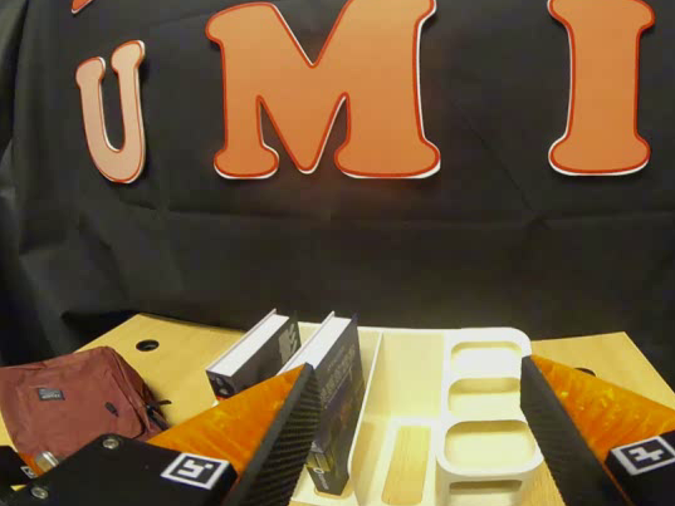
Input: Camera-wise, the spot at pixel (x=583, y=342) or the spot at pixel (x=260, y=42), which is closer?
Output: spot at pixel (x=260, y=42)
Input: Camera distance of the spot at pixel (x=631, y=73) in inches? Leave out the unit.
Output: 14.9
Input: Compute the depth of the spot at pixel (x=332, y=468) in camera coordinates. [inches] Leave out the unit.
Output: 15.1
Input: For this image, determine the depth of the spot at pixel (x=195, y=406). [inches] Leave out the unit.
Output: 23.2
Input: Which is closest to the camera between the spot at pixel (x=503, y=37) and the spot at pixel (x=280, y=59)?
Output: spot at pixel (x=503, y=37)
